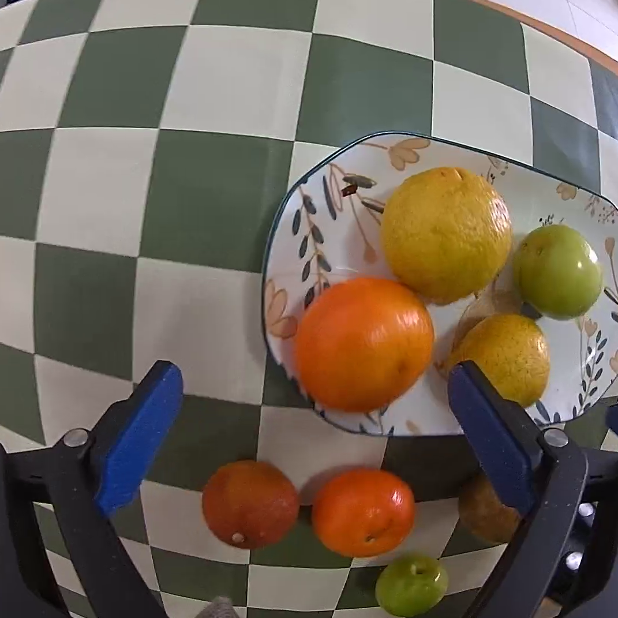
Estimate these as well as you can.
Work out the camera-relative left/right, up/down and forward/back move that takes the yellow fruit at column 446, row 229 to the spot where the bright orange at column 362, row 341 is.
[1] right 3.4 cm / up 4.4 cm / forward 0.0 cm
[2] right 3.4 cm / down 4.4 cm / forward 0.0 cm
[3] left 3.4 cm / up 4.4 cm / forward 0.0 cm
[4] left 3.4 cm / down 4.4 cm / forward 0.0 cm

4

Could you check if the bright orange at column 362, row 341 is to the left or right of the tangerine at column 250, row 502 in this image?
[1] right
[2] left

1

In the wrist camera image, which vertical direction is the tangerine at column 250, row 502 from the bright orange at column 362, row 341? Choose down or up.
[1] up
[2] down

2

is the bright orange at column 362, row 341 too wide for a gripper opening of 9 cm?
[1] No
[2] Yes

1

